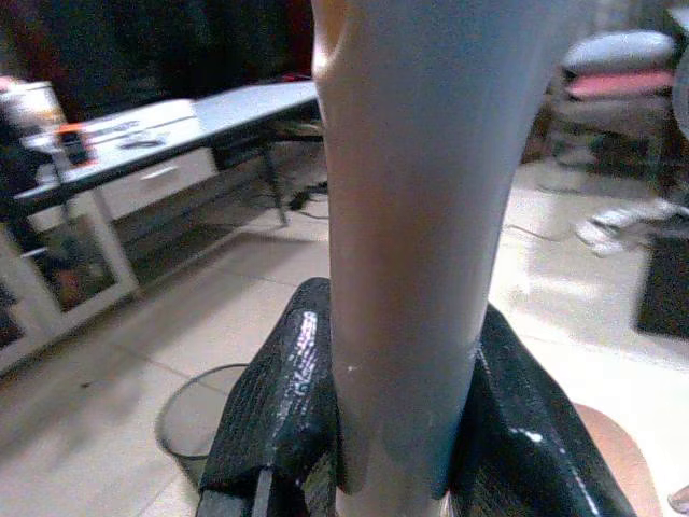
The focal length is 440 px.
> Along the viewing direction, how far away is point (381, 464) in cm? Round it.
6 cm
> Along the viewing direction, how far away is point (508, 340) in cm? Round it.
7 cm
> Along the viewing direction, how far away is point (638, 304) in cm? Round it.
104 cm
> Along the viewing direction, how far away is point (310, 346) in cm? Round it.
6 cm
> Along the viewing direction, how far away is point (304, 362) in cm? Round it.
6 cm
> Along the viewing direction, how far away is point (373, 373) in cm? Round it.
6 cm
